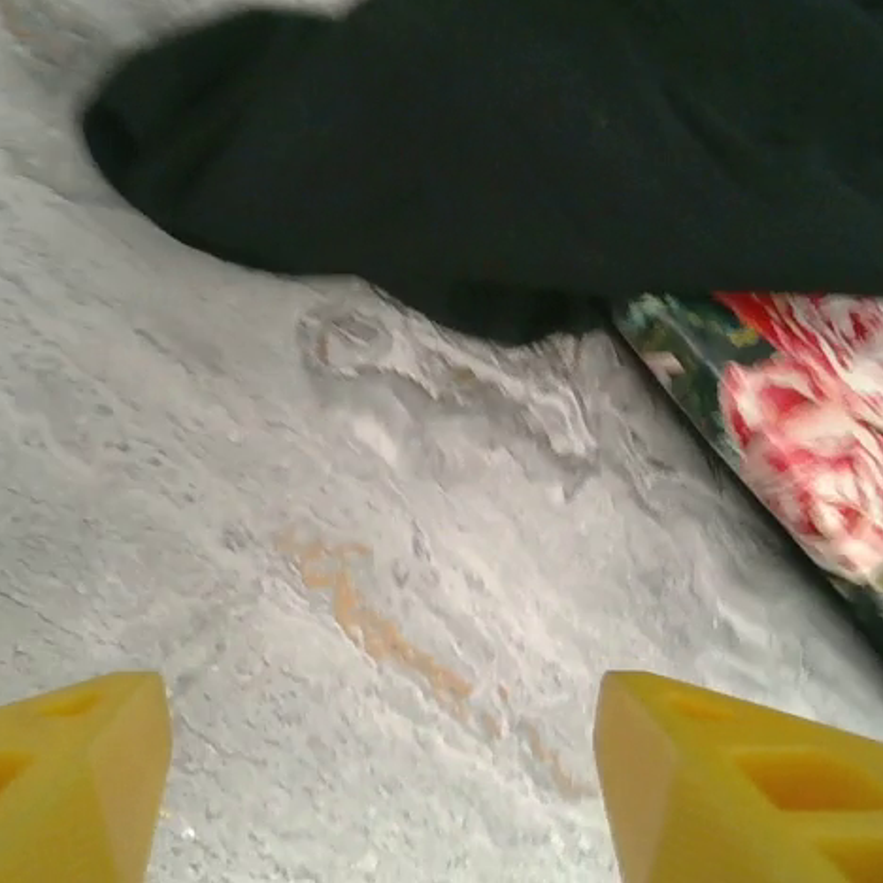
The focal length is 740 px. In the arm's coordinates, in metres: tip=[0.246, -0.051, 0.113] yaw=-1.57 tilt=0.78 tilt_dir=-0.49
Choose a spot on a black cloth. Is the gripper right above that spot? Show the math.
Black cloth: pixel (519, 155)
Going straight down, the gripper lands at: (212, 660)
Gap right in the picture ≈ 0.076 m
Gap up in the picture ≈ 0.139 m
Picture right, in the arm's axes = (cos(yaw), sin(yaw)) = (cos(-1.57), sin(-1.57)) = (0.001, -1.000)
Picture up, in the arm's axes = (-sin(yaw), cos(yaw)) = (1.000, 0.001)
Move = gap right × picture right + gap up × picture up = 0.076 × (0.001, -1.000) + 0.139 × (1.000, 0.001) = (0.139, -0.076) m
New position = tip + move = (0.246, -0.051) + (0.139, -0.076) = (0.385, -0.127) m
Distance to move = √(0.139² + (-0.076)²) = 0.158 m
Lined up (within 0.02 m)? 0.158 ≥ 0.02, so no
